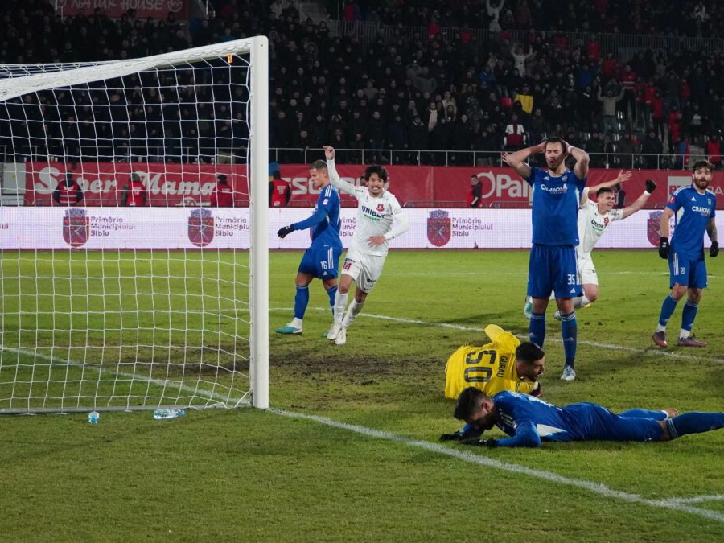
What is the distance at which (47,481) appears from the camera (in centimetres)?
582

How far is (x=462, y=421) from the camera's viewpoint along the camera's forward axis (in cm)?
747

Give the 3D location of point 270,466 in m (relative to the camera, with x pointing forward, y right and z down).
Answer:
(6.20, -0.54, 1.15)

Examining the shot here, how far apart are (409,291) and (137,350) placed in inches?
313

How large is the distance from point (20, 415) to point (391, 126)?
24.2 meters

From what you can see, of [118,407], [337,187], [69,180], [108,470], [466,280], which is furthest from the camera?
[69,180]

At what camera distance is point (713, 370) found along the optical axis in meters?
10.4

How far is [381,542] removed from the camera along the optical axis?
480 cm

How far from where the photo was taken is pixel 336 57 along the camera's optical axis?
32.6m

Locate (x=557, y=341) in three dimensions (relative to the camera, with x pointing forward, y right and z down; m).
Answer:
(12.51, 2.29, 0.82)

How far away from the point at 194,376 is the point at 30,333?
387 cm

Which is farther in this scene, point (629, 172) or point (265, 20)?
point (265, 20)

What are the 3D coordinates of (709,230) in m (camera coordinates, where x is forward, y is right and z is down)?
(13.18, 4.27, -0.50)

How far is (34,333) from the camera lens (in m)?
12.6

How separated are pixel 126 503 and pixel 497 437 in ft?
9.16

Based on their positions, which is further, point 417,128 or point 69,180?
point 417,128

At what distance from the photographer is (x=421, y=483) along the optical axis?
586 centimetres

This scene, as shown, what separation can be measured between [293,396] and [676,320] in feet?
26.4

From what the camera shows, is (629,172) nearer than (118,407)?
No

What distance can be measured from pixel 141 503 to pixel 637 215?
90.8 ft

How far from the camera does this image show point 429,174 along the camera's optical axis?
31198 millimetres

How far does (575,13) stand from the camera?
4031 centimetres

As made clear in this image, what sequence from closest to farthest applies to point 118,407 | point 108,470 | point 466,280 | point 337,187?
point 108,470
point 118,407
point 337,187
point 466,280
